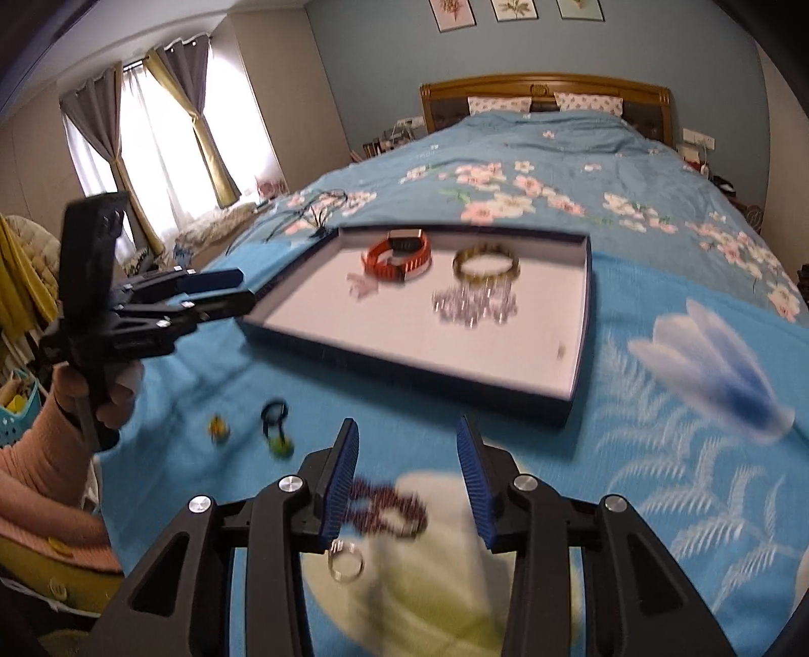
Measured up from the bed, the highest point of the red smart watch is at 2 cm.
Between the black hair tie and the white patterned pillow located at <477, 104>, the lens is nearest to the black hair tie.
